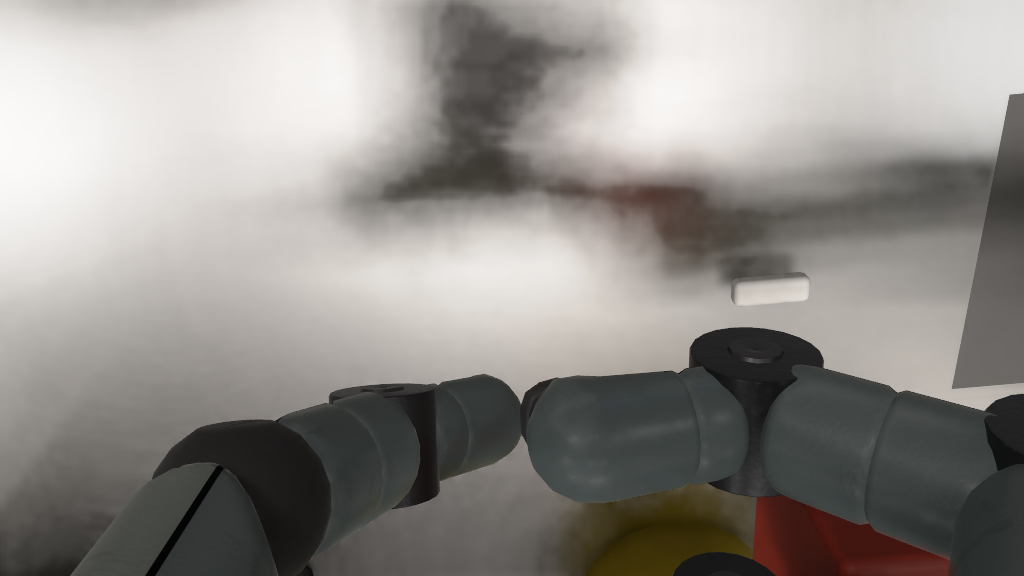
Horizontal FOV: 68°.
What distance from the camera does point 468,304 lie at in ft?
0.753

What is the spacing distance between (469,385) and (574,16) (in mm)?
114

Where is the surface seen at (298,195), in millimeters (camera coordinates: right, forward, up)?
(-60, 213, 26)

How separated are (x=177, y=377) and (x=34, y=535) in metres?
0.087

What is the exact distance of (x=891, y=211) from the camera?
22.1cm

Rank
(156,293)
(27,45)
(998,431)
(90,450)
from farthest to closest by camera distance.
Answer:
(90,450)
(156,293)
(27,45)
(998,431)

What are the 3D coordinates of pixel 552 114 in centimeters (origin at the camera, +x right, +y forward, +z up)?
(1.1, 20.6, 4.7)

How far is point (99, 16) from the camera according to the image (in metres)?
0.192

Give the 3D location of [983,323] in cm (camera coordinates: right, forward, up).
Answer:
(14.9, 23.8, -1.1)

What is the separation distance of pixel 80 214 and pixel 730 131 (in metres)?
0.185

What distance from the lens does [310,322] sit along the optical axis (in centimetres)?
23.0

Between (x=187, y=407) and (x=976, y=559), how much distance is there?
22.9cm

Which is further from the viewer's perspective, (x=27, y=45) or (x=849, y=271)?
(x=849, y=271)

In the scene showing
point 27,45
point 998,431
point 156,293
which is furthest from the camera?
point 156,293

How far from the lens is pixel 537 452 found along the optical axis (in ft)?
0.291

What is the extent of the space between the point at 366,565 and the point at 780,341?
217 millimetres

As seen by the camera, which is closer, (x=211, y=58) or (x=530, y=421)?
(x=530, y=421)

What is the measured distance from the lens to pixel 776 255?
22.6 centimetres

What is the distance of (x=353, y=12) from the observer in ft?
0.634

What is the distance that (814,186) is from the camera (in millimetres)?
217

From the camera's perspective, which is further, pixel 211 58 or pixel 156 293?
pixel 156 293

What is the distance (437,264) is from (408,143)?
0.037 m

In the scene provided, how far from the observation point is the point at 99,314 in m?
0.227
